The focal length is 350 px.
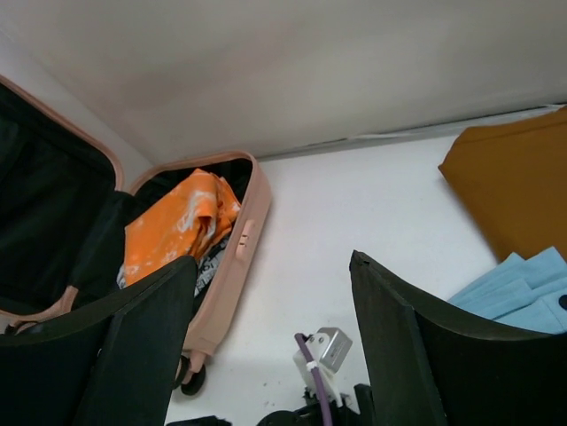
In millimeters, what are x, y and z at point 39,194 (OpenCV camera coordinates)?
(-517, -44, 729)

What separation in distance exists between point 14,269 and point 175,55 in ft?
1.759

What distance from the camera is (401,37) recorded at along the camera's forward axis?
585 mm

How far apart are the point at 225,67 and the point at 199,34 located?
3.13 inches

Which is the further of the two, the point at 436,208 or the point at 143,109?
the point at 143,109

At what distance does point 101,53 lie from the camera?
74.7cm

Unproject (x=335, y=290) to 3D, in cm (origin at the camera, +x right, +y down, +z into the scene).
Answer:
(8.3, 12.4, 58.0)

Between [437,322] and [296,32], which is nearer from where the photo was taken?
[437,322]

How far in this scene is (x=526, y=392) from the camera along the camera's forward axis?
46 millimetres

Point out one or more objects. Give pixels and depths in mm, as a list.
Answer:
- mustard garment (514, 186): 494 mm
- luggage (252, 213): 651 mm
- orange garment (177, 222): 683 mm

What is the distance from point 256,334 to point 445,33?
1.934 feet

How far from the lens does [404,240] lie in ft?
1.884

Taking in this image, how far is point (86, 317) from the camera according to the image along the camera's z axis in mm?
82

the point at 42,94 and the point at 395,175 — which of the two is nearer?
the point at 395,175

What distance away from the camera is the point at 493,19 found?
20.98 inches

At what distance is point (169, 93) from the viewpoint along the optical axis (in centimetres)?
80.5

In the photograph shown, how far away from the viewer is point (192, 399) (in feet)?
1.910

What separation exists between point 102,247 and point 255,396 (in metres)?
0.494
